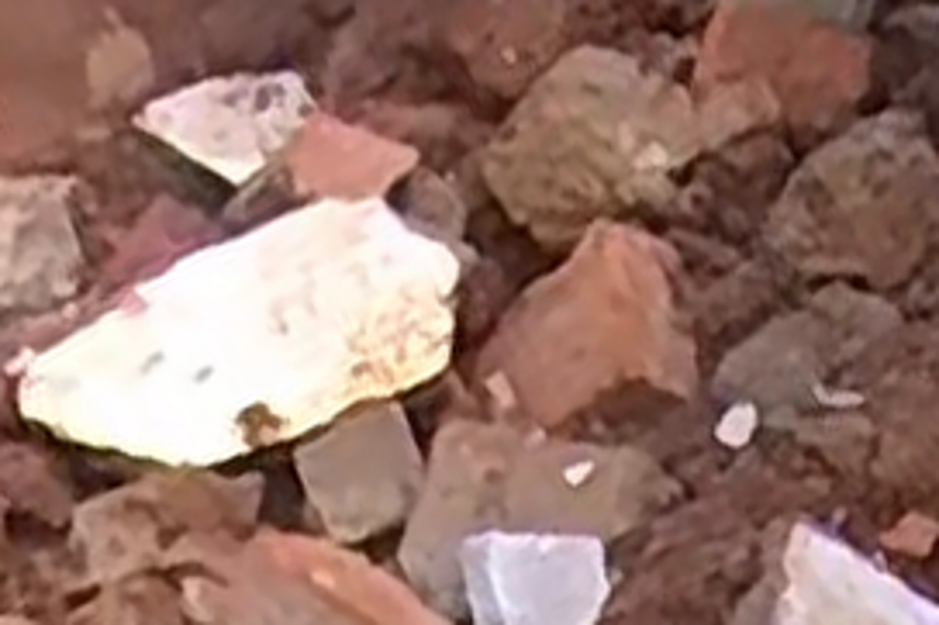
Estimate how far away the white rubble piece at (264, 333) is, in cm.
89.5
